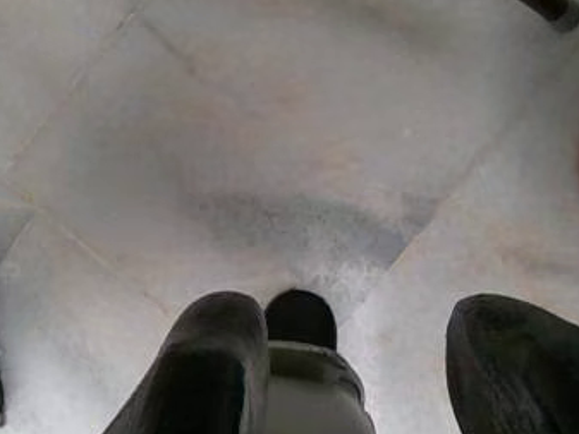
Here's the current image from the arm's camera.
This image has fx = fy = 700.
[request] Give me the depth of point column 146, row 21.
[reply] Around 62.5 centimeters.
[request] Give me the depth of point column 531, row 98.
[reply] Around 62.2 centimeters.
[request] Give me the depth of point column 420, row 19.
[reply] Around 62.3 centimeters.
[request] Give me the depth of point column 93, row 196.
[reply] Around 61.9 centimeters.
